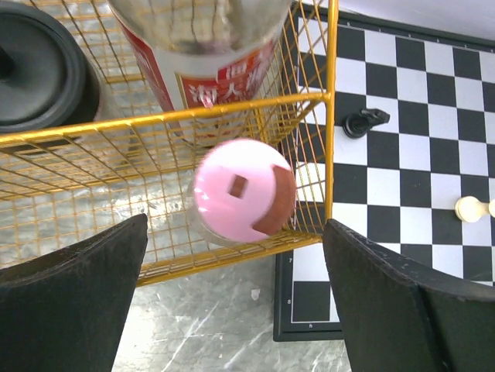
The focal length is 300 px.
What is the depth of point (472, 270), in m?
0.301
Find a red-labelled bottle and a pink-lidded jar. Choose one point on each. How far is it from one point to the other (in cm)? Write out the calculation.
Red-labelled bottle: pixel (209, 46), depth ≈ 10.3 cm
Pink-lidded jar: pixel (244, 200), depth ≈ 11.8 cm
Gap in the image plane ≈ 5.4 cm
Depth gap = 11.8 − 10.3 = 1.5 cm
Distance = √(gap in the image plane² + depth gap²) = √(5.4² + 1.5²) = 5.6 cm
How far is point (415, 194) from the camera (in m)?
0.297
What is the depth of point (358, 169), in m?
0.288
